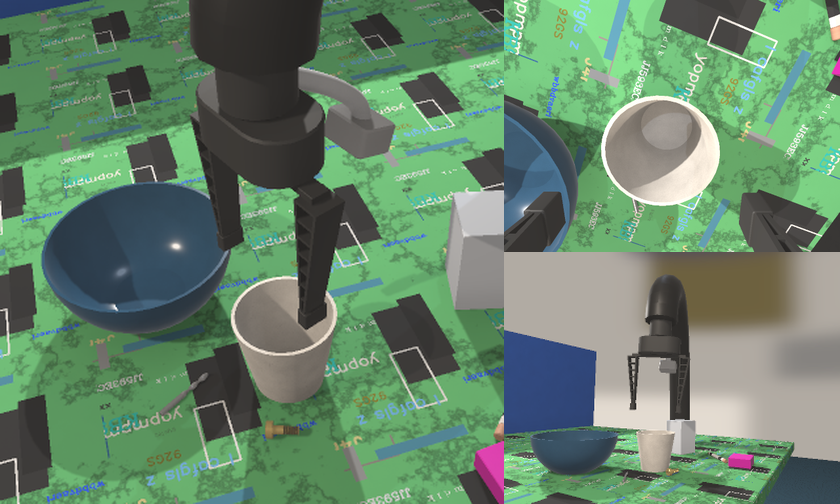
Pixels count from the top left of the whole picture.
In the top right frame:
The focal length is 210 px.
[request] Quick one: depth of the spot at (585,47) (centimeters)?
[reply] 21.8 centimeters.
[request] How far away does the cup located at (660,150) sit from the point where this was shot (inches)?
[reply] 9.4 inches.
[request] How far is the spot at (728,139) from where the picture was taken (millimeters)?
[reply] 240 millimeters.
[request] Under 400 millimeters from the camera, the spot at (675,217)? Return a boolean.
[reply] True
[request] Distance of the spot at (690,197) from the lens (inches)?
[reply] 6.6 inches.
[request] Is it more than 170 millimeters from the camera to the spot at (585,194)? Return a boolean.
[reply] True
